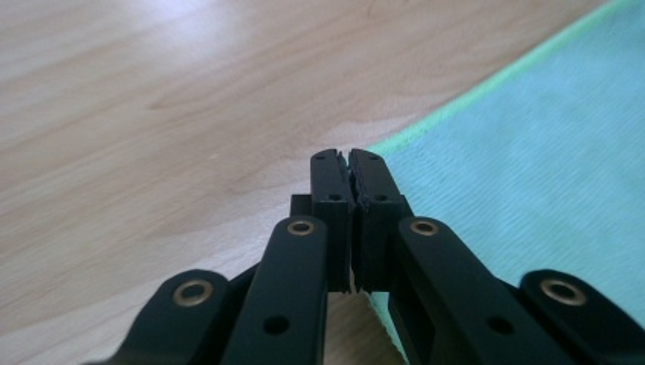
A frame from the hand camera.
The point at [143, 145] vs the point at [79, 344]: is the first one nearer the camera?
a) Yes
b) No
b) No
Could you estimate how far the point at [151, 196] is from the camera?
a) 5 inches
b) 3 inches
a) 5 inches
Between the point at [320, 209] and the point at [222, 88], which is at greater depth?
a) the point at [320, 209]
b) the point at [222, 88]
b) the point at [222, 88]
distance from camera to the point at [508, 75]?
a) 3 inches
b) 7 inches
b) 7 inches
